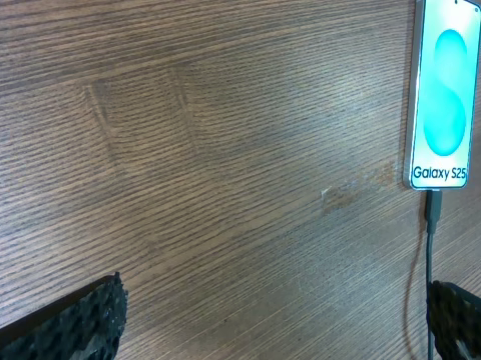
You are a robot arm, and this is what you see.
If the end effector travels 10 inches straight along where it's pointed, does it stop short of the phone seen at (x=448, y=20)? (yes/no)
No.
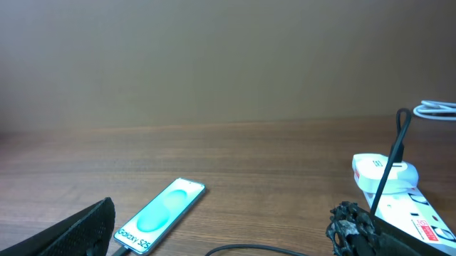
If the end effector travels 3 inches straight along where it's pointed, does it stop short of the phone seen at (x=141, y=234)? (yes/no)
Yes.
